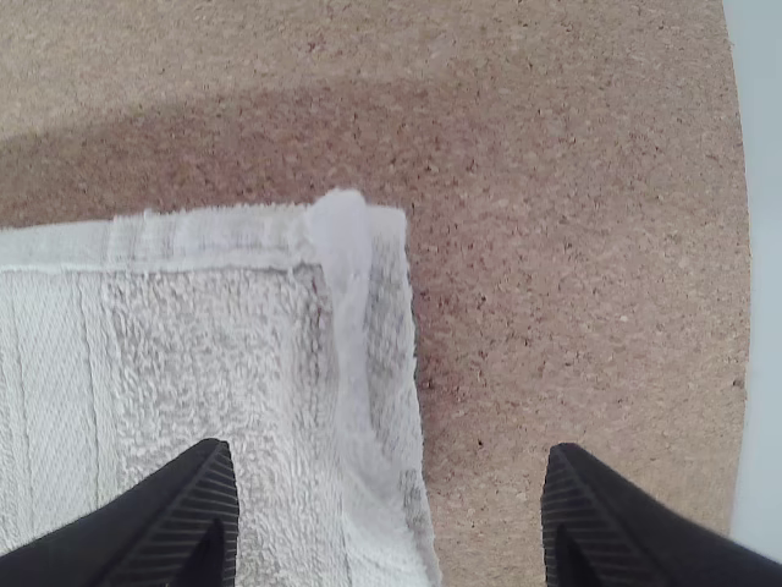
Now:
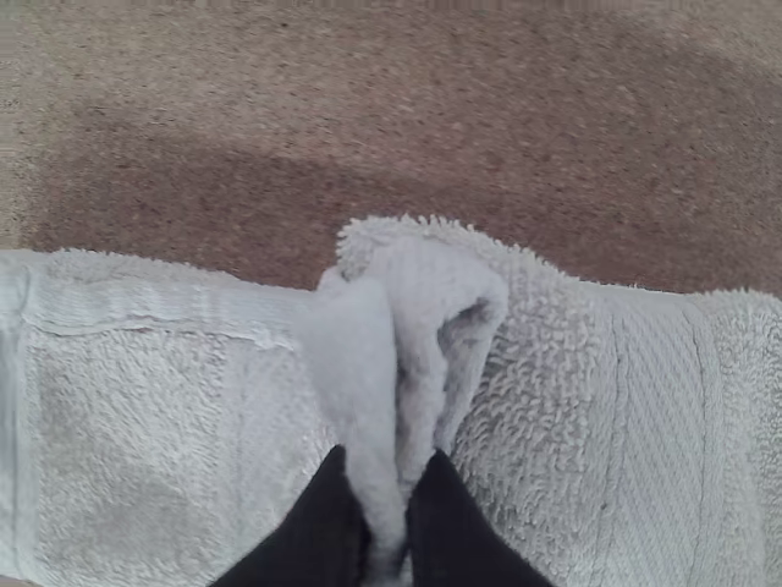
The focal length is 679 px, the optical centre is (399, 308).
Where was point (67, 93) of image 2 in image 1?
out of view
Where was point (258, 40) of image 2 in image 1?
out of view
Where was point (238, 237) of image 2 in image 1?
out of view
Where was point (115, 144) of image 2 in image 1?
out of view
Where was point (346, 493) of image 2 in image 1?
on the gripper
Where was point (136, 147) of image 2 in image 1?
out of view
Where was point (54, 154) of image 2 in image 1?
out of view
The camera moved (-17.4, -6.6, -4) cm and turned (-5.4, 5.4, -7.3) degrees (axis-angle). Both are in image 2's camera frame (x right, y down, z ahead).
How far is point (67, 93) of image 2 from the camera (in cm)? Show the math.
In image 1: out of view, so can't triangulate
Depth by eye ≈ 14.2 cm
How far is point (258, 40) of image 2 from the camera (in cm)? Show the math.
In image 1: out of view, so can't triangulate
Depth by eye ≈ 14.5 cm
